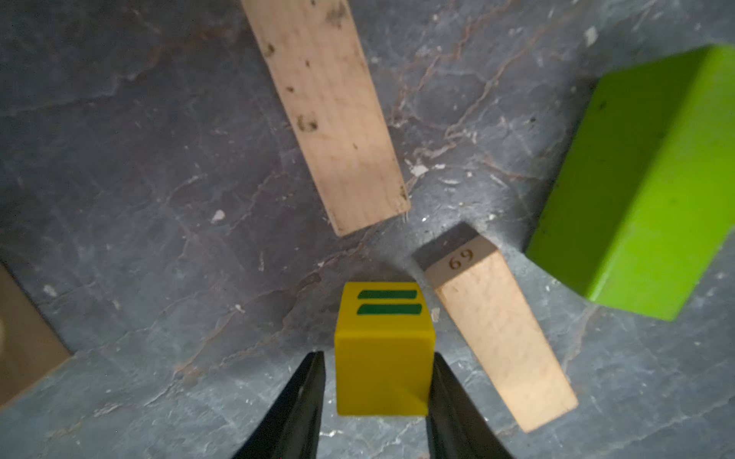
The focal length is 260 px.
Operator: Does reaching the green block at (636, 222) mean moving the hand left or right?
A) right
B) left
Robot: A)
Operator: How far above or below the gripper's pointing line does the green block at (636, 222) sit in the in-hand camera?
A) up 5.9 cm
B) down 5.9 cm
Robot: A)
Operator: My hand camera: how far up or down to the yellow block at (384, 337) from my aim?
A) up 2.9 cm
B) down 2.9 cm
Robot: A)
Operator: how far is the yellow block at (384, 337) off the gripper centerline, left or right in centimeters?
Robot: Right 0.4 cm
